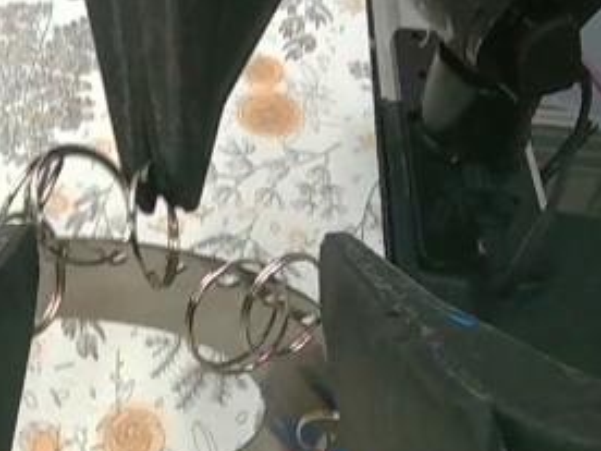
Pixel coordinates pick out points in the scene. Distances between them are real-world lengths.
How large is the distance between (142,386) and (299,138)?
0.606 ft

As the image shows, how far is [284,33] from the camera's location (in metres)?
0.57

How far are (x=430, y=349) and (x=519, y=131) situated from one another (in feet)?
1.34

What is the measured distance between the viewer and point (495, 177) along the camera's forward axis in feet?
1.63

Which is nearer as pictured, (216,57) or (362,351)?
(362,351)

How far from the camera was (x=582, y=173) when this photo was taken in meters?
0.52

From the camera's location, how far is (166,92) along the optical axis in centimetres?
15.2

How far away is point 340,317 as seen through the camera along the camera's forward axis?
129 mm

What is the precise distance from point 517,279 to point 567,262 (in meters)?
0.04

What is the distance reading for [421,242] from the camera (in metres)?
0.46

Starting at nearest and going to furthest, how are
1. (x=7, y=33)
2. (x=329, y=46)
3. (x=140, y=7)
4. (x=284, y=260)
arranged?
(x=140, y=7), (x=284, y=260), (x=7, y=33), (x=329, y=46)

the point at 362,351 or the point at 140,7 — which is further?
the point at 140,7

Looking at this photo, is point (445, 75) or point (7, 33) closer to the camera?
point (445, 75)

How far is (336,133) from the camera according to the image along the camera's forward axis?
1.679 ft

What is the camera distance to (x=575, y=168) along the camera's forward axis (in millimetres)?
519

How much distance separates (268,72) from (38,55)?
0.15 m

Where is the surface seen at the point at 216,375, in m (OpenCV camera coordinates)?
(-0.039, 0.068, 0.395)

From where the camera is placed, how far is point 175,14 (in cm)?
15.0

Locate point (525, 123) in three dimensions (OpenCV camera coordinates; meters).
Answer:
(0.122, -0.057, 0.483)

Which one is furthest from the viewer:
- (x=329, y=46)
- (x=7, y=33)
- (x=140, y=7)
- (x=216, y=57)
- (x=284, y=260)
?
(x=329, y=46)

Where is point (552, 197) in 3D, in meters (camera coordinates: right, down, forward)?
(0.138, -0.017, 0.497)

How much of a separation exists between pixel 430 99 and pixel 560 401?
16.53 inches

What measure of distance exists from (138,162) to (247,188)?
320mm
